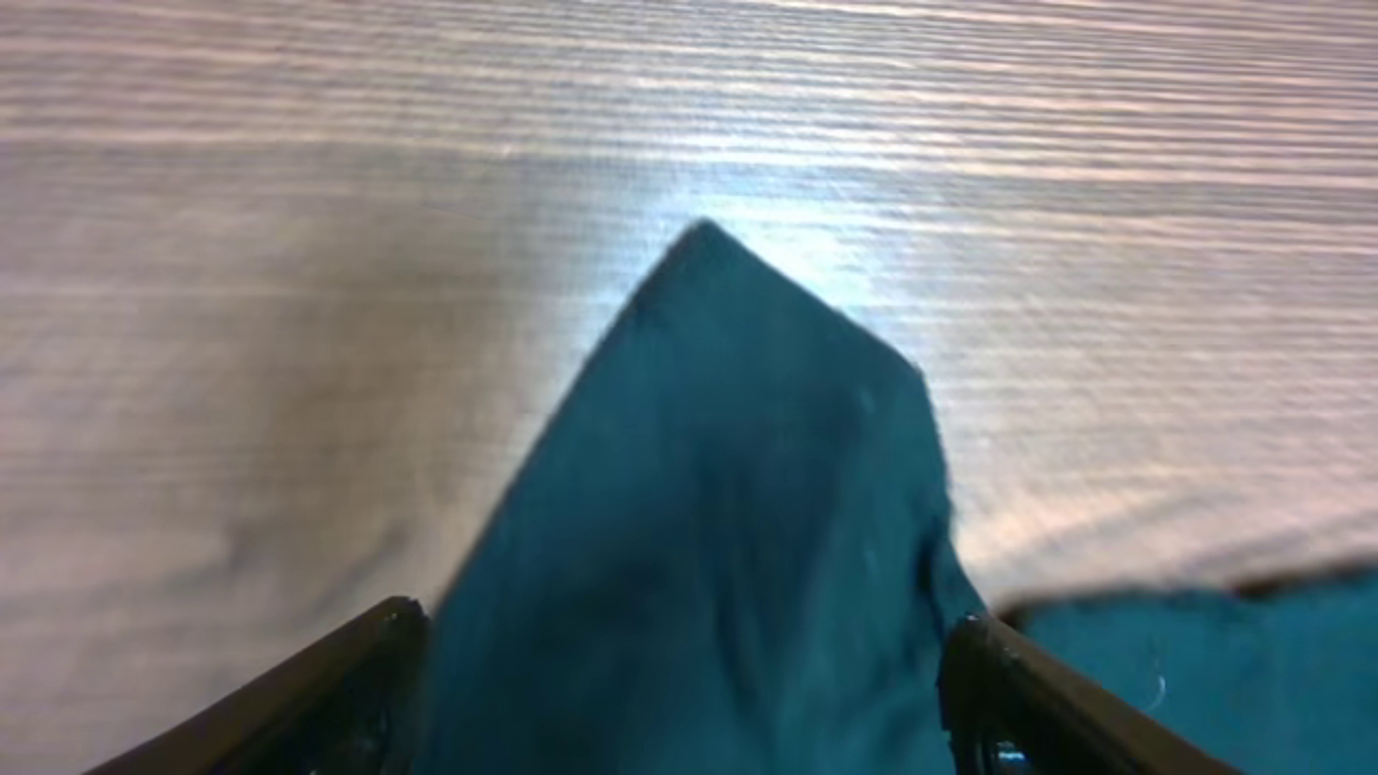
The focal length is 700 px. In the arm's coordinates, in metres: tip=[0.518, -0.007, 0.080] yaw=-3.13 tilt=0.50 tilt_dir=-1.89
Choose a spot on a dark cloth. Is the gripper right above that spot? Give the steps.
Dark cloth: at (711, 595)
Going straight down, the gripper lands at: (628, 523)
Gap right in the picture: about 0.022 m
Gap up in the picture: about -0.019 m
Picture right, in the arm's axes = (cos(yaw), sin(yaw)) = (cos(-3.13), sin(-3.13)) = (-1.000, -0.012)
Picture up, in the arm's axes = (-sin(yaw), cos(yaw)) = (0.012, -1.000)
Move = gap right * picture right + gap up * picture up = 0.022 * (-1.000, -0.012) + (-0.019) * (0.012, -1.000) = (-0.022, 0.019) m
Goal = tip + move = (0.518, -0.007) + (-0.022, 0.019) = (0.496, 0.012) m
Length of the move = sqrt((-0.022)^2 + 0.019^2) = 0.029 m
Lined up (within 0.02 m)? 0.029 >= 0.02, so no
